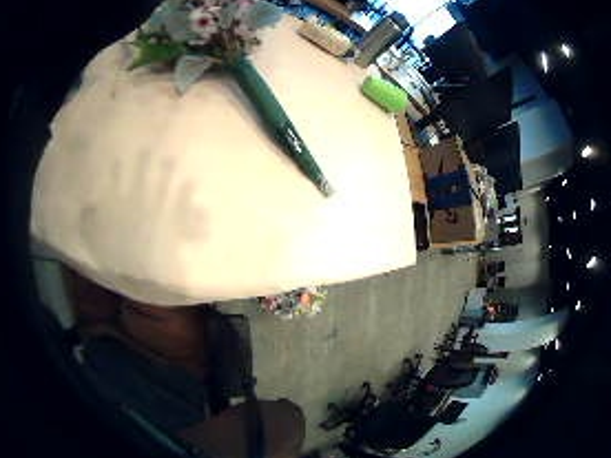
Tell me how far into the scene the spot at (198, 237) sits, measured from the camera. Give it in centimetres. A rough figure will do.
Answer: roughly 19 centimetres
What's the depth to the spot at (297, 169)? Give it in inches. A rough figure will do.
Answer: roughly 10 inches
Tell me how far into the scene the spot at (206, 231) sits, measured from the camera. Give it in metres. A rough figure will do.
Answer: roughly 0.19 metres
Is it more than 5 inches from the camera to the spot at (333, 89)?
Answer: yes
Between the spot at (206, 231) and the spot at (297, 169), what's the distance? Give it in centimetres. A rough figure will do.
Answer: roughly 16 centimetres
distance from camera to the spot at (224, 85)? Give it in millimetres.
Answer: roughly 190 millimetres
